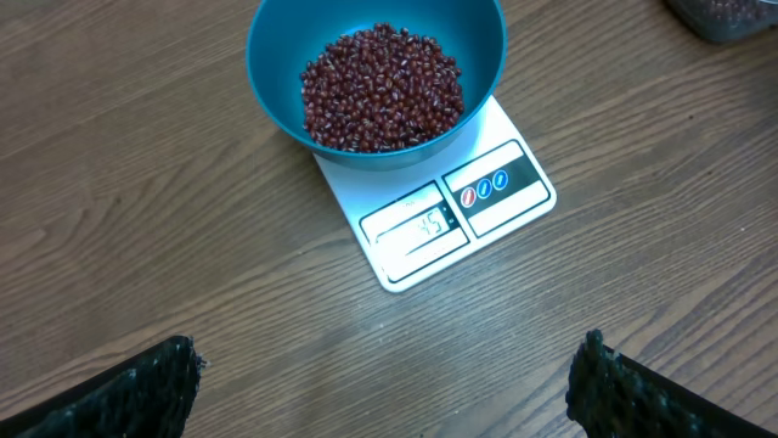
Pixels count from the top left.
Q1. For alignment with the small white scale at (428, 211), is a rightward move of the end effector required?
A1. Yes.

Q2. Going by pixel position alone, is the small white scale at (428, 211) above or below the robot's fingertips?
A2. Above.

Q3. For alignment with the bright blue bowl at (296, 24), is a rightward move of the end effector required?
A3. No.

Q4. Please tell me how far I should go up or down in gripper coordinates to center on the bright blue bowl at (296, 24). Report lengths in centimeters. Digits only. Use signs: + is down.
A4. -7.4

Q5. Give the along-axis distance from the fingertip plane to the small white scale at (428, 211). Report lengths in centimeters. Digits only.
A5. 20.5

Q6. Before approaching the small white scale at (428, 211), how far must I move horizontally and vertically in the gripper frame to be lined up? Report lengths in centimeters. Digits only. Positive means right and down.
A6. (3.0, 5.6)

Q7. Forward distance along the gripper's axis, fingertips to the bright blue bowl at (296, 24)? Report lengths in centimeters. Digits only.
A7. 25.5

